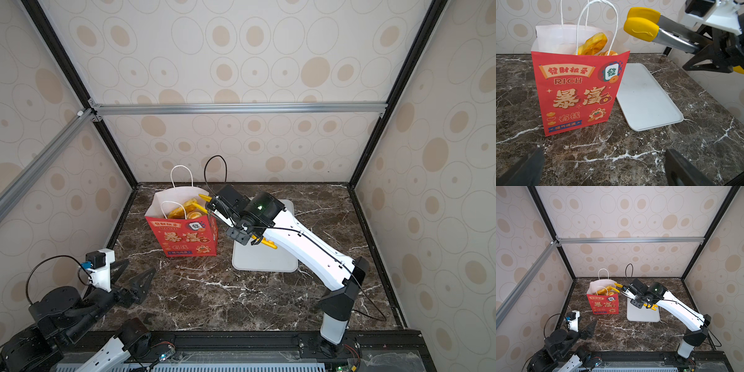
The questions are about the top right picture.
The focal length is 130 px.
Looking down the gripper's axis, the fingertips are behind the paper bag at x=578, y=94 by 0.22 meters.
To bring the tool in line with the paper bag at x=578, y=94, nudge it left.
